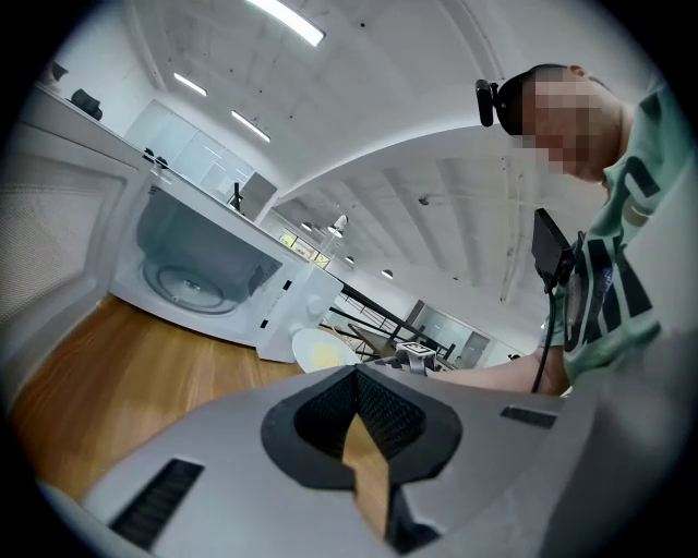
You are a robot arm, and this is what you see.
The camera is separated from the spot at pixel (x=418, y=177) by 2.8 m.
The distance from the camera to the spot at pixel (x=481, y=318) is 4.7 m.
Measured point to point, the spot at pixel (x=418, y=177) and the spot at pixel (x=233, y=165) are 4.8 m apart.
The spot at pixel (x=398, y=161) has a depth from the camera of 1.2 m.
